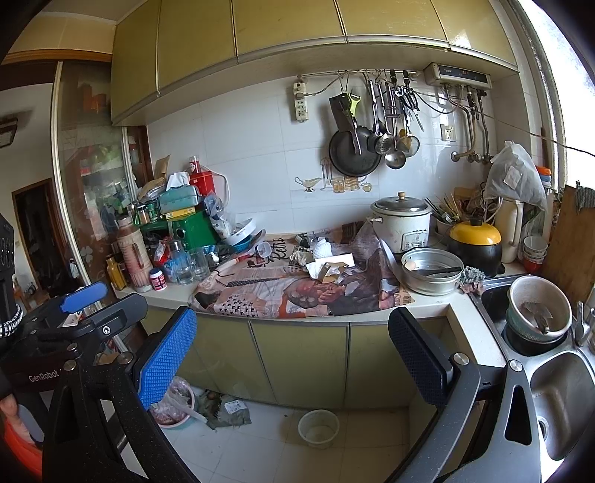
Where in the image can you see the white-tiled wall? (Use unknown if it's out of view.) (253,148)
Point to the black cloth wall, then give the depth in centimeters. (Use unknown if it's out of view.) unknown
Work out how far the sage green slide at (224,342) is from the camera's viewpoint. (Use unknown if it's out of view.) unknown
